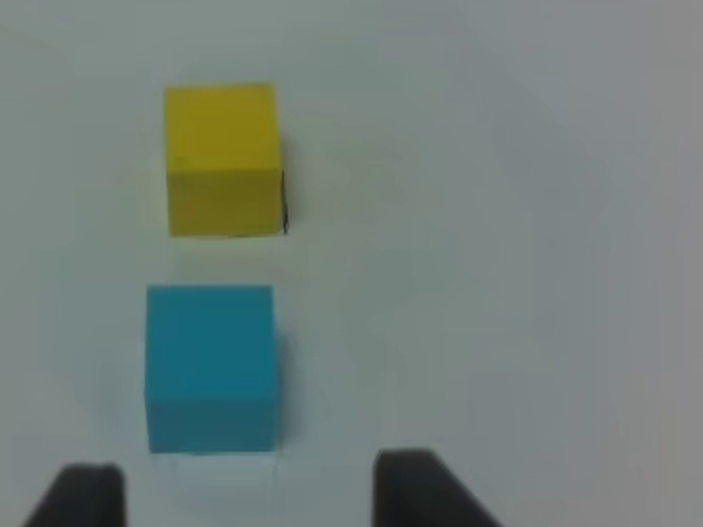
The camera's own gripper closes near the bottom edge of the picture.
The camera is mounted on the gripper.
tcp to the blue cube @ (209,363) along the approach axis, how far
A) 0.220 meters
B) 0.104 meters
A

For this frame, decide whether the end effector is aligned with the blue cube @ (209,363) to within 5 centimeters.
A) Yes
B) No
B

